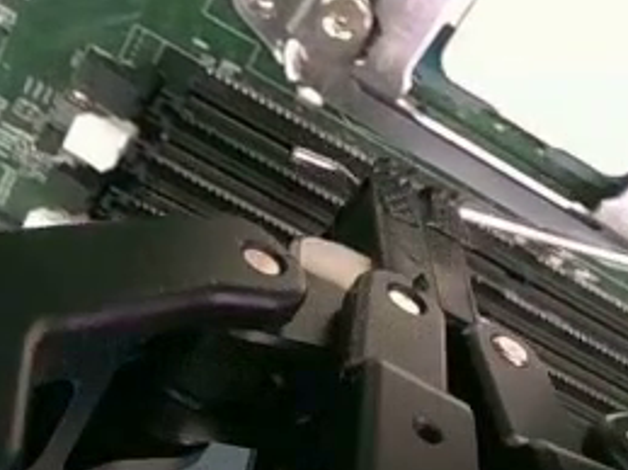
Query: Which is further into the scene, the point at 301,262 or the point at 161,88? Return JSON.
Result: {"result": "point at 161,88"}
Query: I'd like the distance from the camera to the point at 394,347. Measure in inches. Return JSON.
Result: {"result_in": 4.3}
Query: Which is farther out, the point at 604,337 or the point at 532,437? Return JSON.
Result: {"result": "point at 604,337"}
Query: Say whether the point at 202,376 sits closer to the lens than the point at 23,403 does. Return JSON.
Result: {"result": false}
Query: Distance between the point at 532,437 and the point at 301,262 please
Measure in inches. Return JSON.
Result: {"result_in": 1.5}
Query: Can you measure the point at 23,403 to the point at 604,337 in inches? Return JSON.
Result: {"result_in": 5.3}
